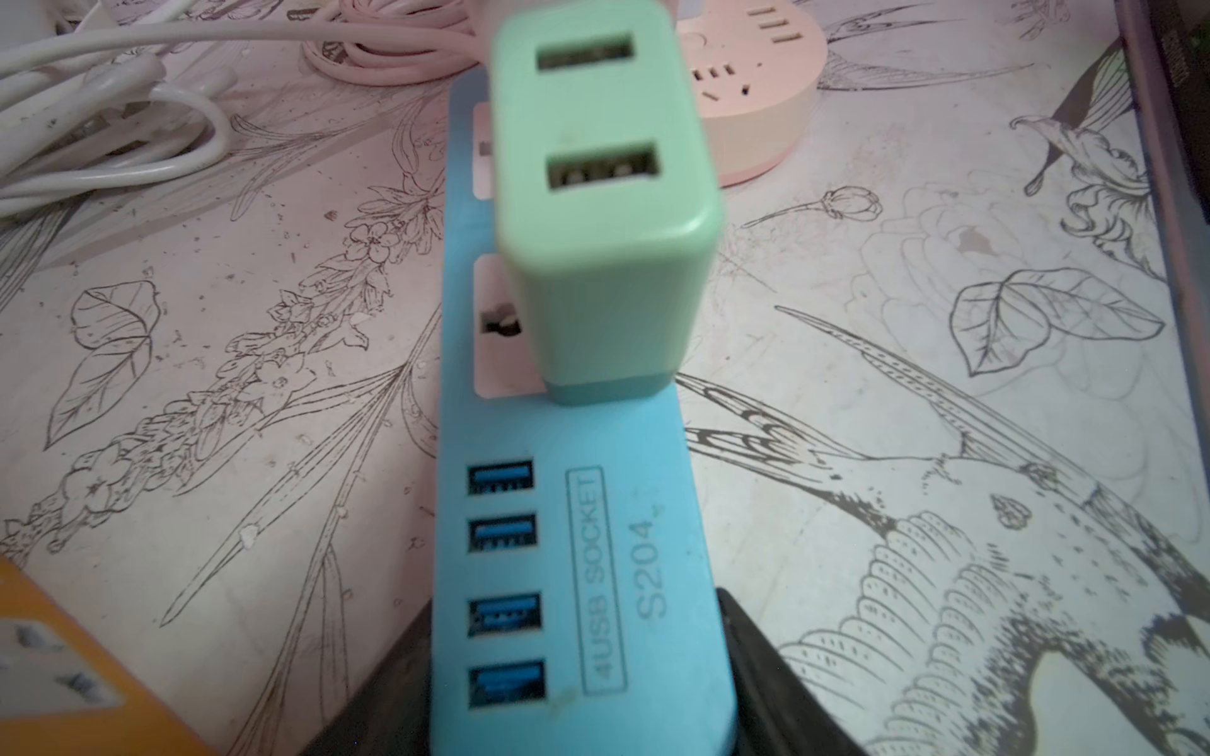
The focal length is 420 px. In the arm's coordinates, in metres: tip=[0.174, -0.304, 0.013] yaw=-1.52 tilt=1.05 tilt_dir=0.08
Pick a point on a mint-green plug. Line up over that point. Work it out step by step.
Mint-green plug: pixel (602, 216)
Going straight down, the gripper lands at: (586, 609)
Offset right in the image ~ 0.006 m
Offset up in the image ~ 0.029 m
Image right, in the arm's axes = (cos(yaw), sin(yaw)) = (cos(-1.52), sin(-1.52)) = (0.051, -0.999)
Image up, in the arm's axes = (-sin(yaw), cos(yaw)) = (0.999, 0.051)
Move = offset right * image right + offset up * image up = 0.006 * (0.051, -0.999) + 0.029 * (0.999, 0.051) = (0.029, -0.005) m
Goal = tip + move = (0.174, -0.304) + (0.029, -0.005) = (0.203, -0.309) m
Distance to move = sqrt(0.029**2 + (-0.005)**2) = 0.029 m
Lined up already (within 0.02 m)? 0.029 >= 0.02, so no
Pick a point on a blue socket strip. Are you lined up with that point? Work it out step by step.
Blue socket strip: pixel (568, 524)
Going straight down, the gripper lands at: (586, 609)
Offset right in the image ~ -0.001 m
Offset up in the image ~ 0.008 m
Image right, in the arm's axes = (cos(yaw), sin(yaw)) = (cos(-1.52), sin(-1.52)) = (0.051, -0.999)
Image up, in the arm's axes = (-sin(yaw), cos(yaw)) = (0.999, 0.051)
Move = offset right * image right + offset up * image up = -0.001 * (0.051, -0.999) + 0.008 * (0.999, 0.051) = (0.008, 0.001) m
Goal = tip + move = (0.174, -0.304) + (0.008, 0.001) = (0.182, -0.303) m
Distance to move = sqrt(0.008**2 + 0.001**2) = 0.008 m
Lined up (within 0.02 m)? 0.008 < 0.02, so yes
